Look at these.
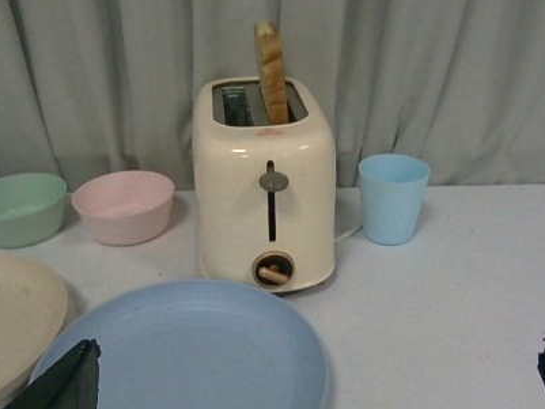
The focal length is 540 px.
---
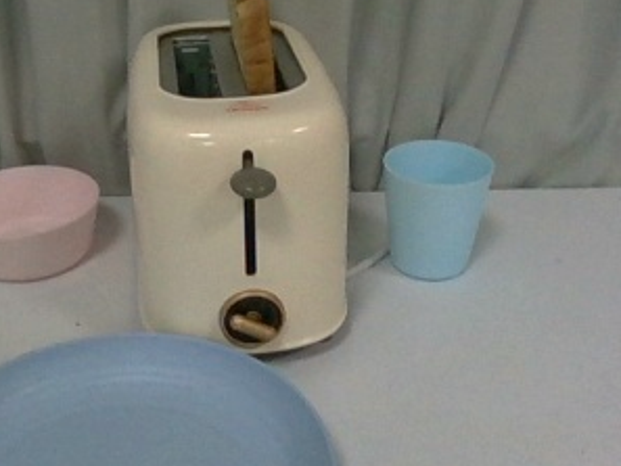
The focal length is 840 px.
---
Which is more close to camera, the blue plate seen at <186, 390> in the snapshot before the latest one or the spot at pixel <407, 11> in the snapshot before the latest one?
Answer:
blue plate seen at <186, 390> in the snapshot before the latest one
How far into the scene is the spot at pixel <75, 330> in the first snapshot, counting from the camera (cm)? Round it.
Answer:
45
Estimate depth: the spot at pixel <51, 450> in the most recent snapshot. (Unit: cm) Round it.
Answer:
44
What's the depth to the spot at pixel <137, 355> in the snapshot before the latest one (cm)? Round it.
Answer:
45
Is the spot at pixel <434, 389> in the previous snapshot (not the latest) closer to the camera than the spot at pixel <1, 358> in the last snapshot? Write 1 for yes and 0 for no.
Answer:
1
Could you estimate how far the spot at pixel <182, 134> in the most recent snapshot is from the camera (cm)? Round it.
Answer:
45
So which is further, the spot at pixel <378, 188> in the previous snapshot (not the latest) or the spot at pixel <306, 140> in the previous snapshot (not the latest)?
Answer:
spot at pixel <378, 188> in the previous snapshot (not the latest)
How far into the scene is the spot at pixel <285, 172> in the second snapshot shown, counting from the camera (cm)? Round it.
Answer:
47
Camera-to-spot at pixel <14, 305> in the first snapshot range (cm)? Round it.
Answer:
51
